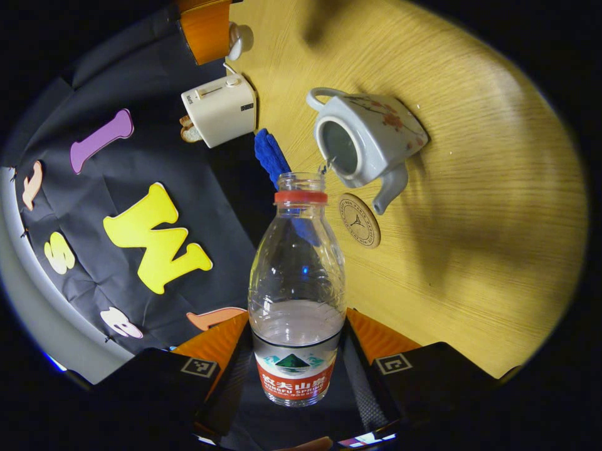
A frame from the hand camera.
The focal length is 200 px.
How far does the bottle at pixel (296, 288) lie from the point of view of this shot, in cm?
10 cm.

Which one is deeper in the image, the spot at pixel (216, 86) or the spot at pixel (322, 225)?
The spot at pixel (216, 86).

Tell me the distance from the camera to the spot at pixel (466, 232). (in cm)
16 cm.

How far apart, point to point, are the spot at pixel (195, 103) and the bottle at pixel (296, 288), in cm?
55 cm.

